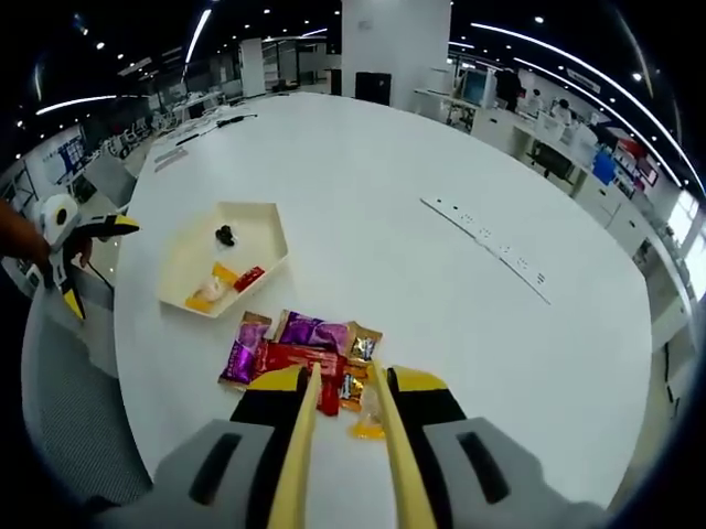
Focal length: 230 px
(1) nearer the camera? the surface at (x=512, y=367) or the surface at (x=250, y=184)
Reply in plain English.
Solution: Should be the surface at (x=512, y=367).
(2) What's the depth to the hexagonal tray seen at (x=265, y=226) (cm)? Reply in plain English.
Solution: Depth: 33.5 cm.
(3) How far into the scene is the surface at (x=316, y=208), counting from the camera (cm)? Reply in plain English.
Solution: I'd estimate 37.7 cm.
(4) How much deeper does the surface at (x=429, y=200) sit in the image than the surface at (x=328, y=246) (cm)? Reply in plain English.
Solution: I'd say 8.3 cm.
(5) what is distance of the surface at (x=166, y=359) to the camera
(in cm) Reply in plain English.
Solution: About 20.0 cm.
